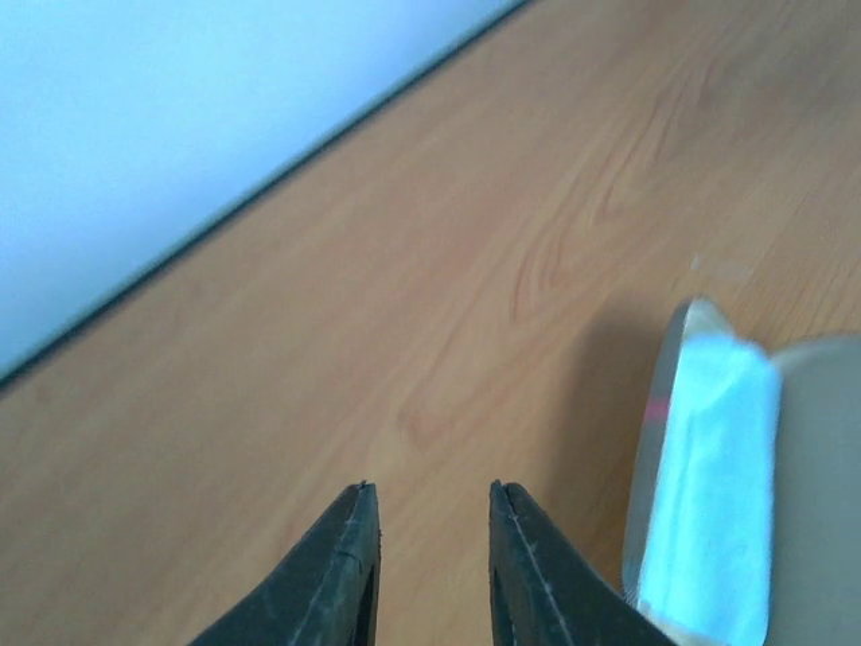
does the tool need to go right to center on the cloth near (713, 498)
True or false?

True

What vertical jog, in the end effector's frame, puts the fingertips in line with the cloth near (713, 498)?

Shift 95mm down.

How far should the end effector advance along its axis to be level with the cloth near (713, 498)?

Around 107mm to go.

